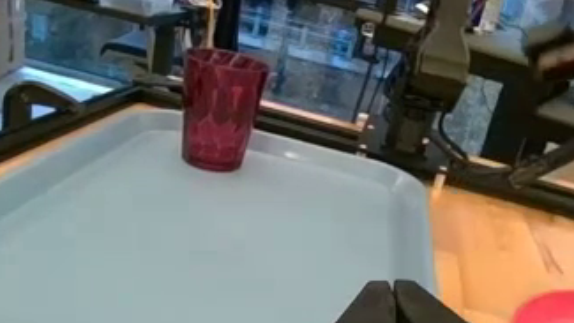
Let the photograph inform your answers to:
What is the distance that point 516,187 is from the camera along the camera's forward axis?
0.768 m

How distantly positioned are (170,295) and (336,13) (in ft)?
10.412

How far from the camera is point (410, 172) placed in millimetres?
742

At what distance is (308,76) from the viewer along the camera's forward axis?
349.2cm

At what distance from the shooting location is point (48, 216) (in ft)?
1.556

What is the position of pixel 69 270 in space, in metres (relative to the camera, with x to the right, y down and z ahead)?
(-0.152, 0.078, 0.410)

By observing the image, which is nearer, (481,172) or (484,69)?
(481,172)

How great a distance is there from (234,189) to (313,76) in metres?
2.941

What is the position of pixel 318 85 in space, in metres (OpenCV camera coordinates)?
(0.200, -0.452, 3.492)

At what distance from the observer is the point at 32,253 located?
0.422m

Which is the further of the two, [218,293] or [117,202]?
[117,202]

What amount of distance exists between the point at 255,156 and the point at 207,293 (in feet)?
1.013

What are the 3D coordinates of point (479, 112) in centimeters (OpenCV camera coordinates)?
(44.0, -11.2, 128.1)

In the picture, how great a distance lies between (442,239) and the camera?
602mm

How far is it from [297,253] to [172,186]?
0.155m

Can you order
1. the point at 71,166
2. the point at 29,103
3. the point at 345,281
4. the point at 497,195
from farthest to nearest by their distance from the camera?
the point at 497,195, the point at 29,103, the point at 71,166, the point at 345,281

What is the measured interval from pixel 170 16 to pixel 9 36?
156.1 cm

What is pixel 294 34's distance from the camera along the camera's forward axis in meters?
3.468

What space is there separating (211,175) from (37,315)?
28.7cm

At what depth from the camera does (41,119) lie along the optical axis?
2.042 feet

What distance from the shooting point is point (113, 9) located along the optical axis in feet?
6.711

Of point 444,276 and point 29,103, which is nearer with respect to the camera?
point 444,276

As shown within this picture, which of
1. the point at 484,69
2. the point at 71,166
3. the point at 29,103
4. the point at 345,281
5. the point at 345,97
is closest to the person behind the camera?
the point at 345,281
